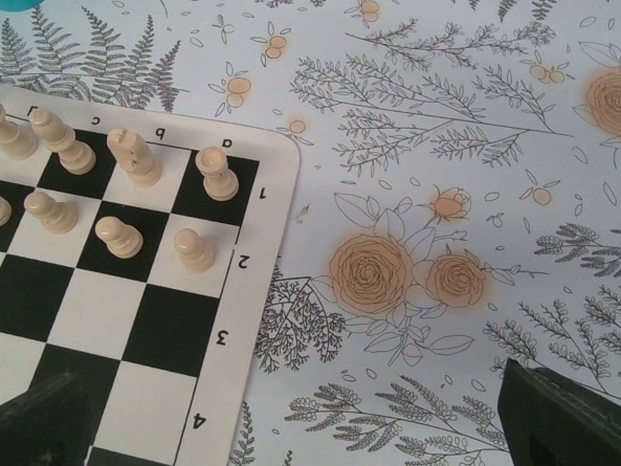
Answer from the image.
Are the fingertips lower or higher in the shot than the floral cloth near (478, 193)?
Lower.
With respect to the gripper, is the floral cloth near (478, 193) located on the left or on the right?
Right.
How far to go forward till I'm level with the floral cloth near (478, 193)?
14.8 cm.
